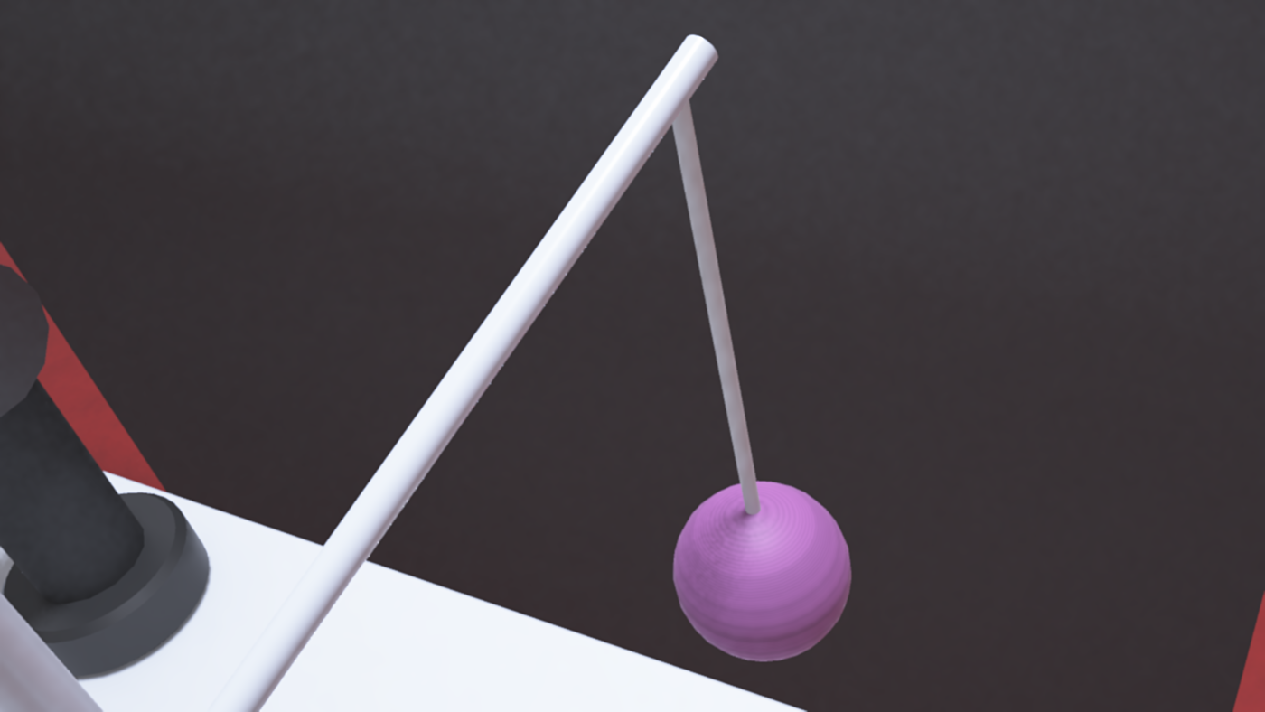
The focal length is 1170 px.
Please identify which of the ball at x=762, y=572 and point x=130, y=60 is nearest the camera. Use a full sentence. Looking at the ball at x=762, y=572 and point x=130, y=60, what sits nearer the lens is the ball at x=762, y=572.
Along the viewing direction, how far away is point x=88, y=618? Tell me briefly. The scene depth at point x=88, y=618 is 55.1 cm.
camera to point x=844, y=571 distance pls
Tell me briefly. In camera coordinates, point x=844, y=571 has a depth of 27.2 cm.
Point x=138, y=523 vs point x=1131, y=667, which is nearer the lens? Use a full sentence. Out of point x=138, y=523 and point x=1131, y=667, closest to the camera is point x=138, y=523.
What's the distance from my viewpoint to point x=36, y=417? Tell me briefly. From the lens, point x=36, y=417 is about 51.3 cm away.
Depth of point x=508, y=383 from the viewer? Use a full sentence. From where the picture was taken, point x=508, y=383 is about 90.7 cm away.
